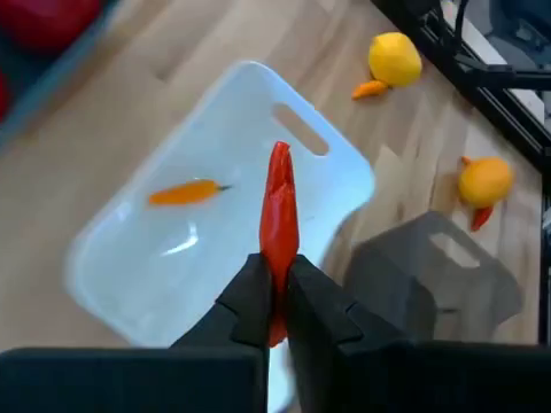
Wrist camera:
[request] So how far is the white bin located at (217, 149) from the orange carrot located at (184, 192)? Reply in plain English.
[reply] The estimated distance from the orange carrot located at (184, 192) to the white bin located at (217, 149) is 5.1 centimetres.
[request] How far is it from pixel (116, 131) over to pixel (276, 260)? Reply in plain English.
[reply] The segment joining pixel (116, 131) and pixel (276, 260) has a length of 22.5 centimetres.
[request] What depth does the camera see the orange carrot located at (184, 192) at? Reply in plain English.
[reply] The orange carrot located at (184, 192) is at a depth of 28.2 centimetres.
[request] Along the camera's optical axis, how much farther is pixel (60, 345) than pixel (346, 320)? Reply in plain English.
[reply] The camera's distance to pixel (60, 345) is greater than its distance to pixel (346, 320) by 14.9 centimetres.
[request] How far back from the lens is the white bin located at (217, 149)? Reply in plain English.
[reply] In camera coordinates, the white bin located at (217, 149) has a depth of 31.0 centimetres.
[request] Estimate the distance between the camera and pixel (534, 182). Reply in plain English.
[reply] From the lens, pixel (534, 182) is about 62.9 centimetres away.
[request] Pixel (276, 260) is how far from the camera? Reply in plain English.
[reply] The range from the camera to pixel (276, 260) is 9.8 centimetres.
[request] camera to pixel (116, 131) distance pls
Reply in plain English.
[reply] Pixel (116, 131) appears at a camera distance of 27.4 centimetres.
